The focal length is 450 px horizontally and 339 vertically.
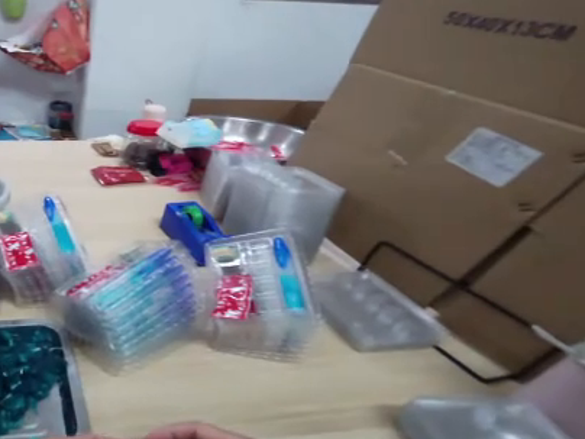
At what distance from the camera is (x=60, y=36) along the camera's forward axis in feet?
4.731

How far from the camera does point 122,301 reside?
0.455 meters

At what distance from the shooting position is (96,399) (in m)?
0.435

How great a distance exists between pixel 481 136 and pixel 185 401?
549 mm

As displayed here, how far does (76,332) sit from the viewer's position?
0.489 meters

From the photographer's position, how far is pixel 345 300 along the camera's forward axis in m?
0.746

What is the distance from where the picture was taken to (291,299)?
1.766 ft

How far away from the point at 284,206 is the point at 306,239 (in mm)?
80

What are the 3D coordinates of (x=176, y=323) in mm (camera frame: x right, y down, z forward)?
(-123, 160, 532)

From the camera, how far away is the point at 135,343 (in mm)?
469

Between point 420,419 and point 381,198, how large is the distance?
40.4cm

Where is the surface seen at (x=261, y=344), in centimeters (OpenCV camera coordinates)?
(-3.4, 19.1, 56.9)

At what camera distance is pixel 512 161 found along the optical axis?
701mm

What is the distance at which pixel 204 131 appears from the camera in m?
0.964

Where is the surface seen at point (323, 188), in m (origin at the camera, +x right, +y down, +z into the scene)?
(0.037, -0.058, 0.748)
